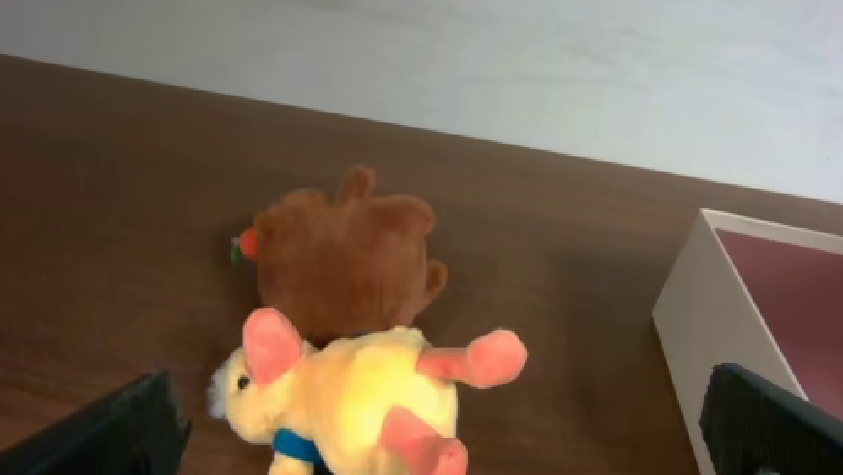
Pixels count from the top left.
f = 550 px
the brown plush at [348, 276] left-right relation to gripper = left
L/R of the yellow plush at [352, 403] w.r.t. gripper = left
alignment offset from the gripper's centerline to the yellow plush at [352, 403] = 4 centimetres to the left and 10 centimetres down
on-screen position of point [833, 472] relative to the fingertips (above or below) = below
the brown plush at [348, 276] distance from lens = 29 centimetres
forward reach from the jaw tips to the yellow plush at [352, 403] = 9 centimetres
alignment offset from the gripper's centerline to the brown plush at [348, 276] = 5 centimetres to the left and 9 centimetres down
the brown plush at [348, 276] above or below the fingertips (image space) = above
